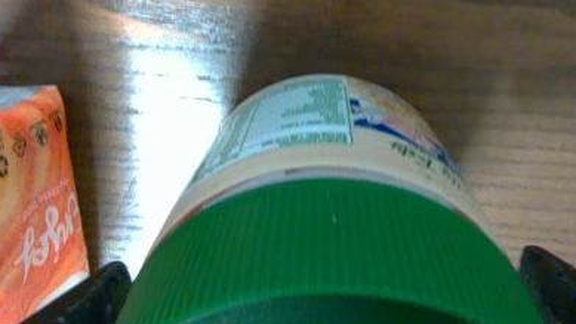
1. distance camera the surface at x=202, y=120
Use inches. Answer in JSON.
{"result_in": 5.2}
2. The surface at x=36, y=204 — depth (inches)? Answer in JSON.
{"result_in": 4.6}
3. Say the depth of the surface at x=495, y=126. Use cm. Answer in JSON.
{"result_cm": 12.8}
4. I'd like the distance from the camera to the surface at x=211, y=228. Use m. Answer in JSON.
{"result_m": 0.068}
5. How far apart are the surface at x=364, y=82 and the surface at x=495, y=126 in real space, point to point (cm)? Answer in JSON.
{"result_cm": 3.8}
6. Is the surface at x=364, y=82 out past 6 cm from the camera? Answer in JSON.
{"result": true}
